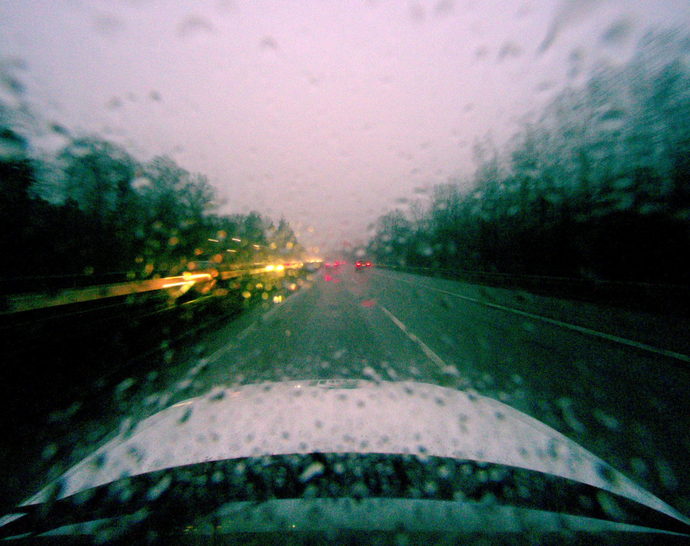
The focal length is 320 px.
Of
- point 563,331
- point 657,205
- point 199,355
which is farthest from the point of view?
point 657,205

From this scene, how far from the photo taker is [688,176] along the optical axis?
42.4 metres

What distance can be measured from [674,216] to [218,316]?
38.0 meters

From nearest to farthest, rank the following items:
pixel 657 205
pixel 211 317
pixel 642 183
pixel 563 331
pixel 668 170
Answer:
pixel 563 331 < pixel 211 317 < pixel 657 205 < pixel 642 183 < pixel 668 170

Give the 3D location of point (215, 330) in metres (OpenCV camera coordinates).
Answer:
(-3.01, 1.29, 7.28)

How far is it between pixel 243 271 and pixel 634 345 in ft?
42.4

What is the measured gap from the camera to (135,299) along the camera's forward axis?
21.0 feet

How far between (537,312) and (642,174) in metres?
33.8

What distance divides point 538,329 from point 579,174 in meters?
51.5

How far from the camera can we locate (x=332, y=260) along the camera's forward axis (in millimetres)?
46118

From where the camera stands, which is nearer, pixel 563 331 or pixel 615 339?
pixel 615 339

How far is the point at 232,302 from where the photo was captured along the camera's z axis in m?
9.92

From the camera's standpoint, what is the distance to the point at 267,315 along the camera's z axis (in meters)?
8.95

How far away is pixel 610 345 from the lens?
5.84 metres

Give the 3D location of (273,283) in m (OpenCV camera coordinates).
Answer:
(-4.11, 0.58, 17.82)

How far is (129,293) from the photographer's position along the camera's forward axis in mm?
6395

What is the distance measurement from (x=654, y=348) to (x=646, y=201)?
36.6m

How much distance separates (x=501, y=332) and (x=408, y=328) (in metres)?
1.90

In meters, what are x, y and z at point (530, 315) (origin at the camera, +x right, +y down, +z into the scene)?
(5.02, 1.12, 9.05)

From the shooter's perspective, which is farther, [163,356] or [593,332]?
[593,332]

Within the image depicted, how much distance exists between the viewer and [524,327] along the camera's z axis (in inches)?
289

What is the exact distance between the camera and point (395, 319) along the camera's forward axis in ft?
27.7

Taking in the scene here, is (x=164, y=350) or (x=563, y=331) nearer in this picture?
(x=164, y=350)
